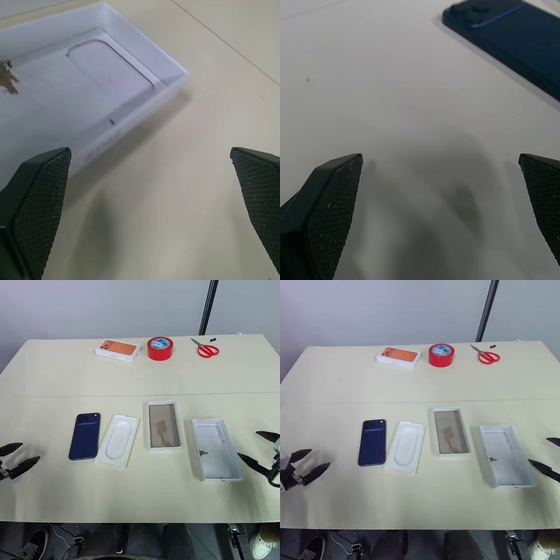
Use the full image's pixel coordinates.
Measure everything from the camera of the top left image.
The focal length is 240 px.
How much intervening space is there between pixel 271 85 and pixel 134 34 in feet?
0.60

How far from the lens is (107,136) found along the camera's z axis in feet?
0.51

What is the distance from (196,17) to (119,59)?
165 mm

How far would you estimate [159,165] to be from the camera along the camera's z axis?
0.17 metres

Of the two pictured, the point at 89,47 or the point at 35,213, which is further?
the point at 89,47

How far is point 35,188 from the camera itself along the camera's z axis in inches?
2.59

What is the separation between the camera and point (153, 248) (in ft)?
0.45

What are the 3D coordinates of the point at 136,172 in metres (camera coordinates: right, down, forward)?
(-0.002, 0.022, 0.160)

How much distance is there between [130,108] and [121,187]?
0.07 m

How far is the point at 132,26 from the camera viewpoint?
0.21 meters

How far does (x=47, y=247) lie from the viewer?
0.07m

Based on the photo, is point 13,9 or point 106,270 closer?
point 106,270

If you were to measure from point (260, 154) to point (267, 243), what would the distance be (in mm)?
31

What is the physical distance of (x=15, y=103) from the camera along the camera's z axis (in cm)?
15.8

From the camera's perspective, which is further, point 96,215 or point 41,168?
point 96,215

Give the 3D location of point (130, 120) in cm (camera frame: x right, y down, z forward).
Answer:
(-0.7, -1.3, 16.5)

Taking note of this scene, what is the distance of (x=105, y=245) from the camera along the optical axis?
12.8cm

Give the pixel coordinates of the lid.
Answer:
(92, 86)
